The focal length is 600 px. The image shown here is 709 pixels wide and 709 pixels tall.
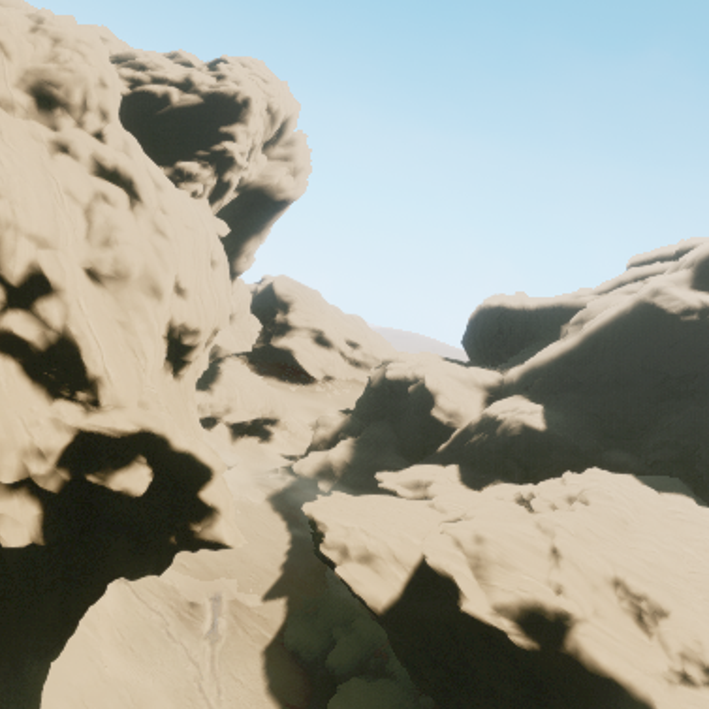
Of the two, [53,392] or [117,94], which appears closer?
[53,392]

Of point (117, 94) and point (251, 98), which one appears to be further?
point (251, 98)

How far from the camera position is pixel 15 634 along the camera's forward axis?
28894mm

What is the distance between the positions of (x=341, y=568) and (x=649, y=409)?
130 ft

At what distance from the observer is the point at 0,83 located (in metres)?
36.9

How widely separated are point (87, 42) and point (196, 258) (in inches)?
753

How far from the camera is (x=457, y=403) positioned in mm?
71144

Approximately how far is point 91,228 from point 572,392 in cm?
5218

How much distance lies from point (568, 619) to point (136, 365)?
1049 inches

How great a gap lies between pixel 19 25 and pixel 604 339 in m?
63.0

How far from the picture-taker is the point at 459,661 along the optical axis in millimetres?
36260

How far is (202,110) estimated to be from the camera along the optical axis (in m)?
54.7

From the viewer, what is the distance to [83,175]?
3647 cm

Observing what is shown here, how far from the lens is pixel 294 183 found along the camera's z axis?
70077 millimetres

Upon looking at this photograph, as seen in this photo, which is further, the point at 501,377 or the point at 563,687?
the point at 501,377

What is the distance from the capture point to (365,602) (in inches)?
1507

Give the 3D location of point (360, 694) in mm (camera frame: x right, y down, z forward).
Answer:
(435, 23043, 45284)

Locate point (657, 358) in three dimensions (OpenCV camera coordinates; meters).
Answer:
(31.12, -0.04, 62.17)

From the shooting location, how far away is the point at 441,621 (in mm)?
36996

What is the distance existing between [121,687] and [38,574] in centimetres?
1772

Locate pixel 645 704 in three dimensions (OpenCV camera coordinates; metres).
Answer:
(13.99, 16.40, 31.33)

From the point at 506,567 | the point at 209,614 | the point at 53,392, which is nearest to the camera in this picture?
the point at 53,392

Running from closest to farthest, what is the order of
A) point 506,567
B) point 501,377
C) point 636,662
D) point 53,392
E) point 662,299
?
point 53,392
point 636,662
point 506,567
point 662,299
point 501,377
